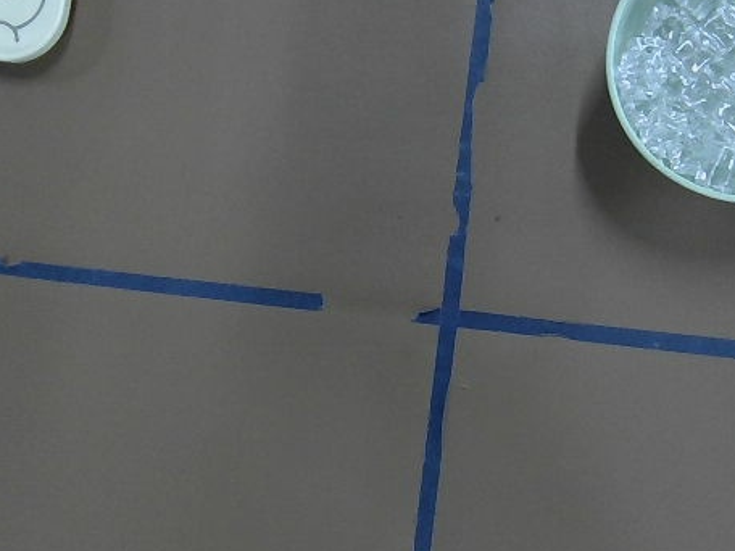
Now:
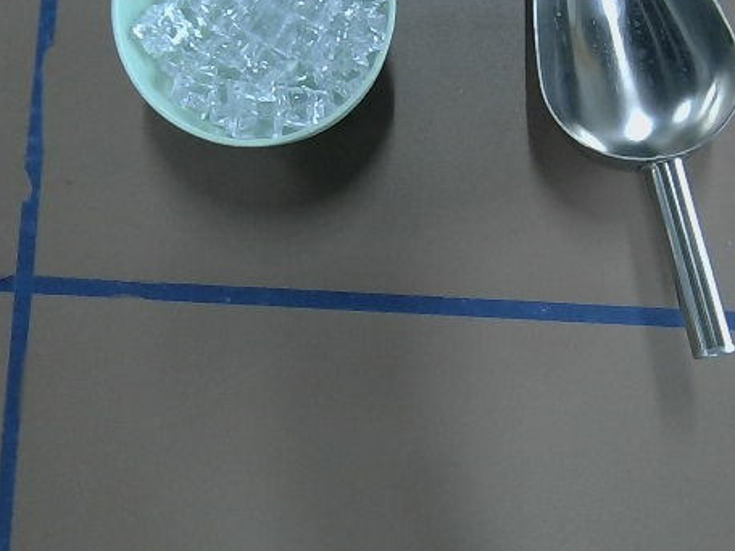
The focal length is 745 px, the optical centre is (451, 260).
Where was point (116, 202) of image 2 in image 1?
[545, 241]
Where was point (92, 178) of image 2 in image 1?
[521, 216]
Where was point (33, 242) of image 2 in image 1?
[459, 276]
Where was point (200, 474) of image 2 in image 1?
[622, 518]
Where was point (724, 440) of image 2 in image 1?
out of view
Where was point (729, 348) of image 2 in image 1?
out of view
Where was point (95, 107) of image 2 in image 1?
[526, 145]
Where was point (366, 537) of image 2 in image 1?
out of view
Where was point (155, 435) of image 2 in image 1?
[577, 476]
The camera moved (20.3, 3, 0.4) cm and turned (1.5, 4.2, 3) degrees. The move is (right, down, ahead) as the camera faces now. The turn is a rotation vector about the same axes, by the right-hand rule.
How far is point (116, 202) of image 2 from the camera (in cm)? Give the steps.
Match in image 1: (545, 241)
Lens distortion: small
With the camera's turn undone = (545, 241) rotated by (-1.5, -4.2, -3) degrees = (489, 257)
Disparity in x = 489 - 116 = 373 px
Pixels from centre = 489 - 451 = 38 px
Depth = (focal length * move right - pixels from centre * move ahead) / disparity = (745 * 20.3 - 38 * 0.4) / 373 = (15123.5 - 15.2) / 373 = 15108.3 / 373 = 40.5 cm
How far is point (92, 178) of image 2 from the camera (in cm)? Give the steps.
Match in image 1: (521, 216)
Lens distortion: small
With the camera's turn undone = (521, 216) rotated by (-1.5, -4.2, -3) degrees = (464, 234)
Disparity in x = 464 - 92 = 372 px
Pixels from centre = 464 - 451 = 13 px
Depth = (focal length * move right - pixels from centre * move ahead) / disparity = (745 * 20.3 - 13 * 0.4) / 372 = (15123.5 - 5.2) / 372 = 15118.3 / 372 = 40.6 cm
